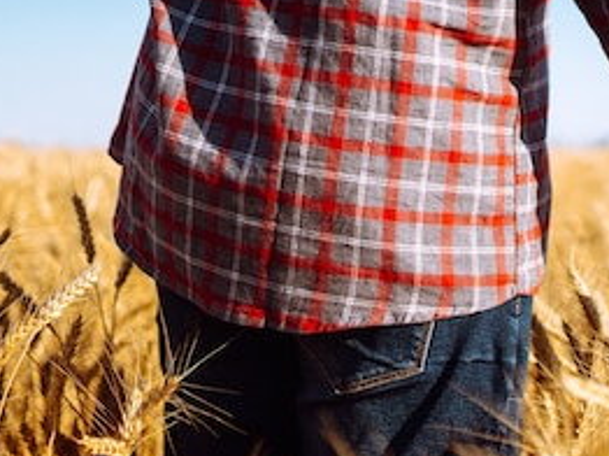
Query: Guess how far the jeans pocket is from the lens. Measure in feet. Answer in JSON.
Result: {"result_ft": 4.3}
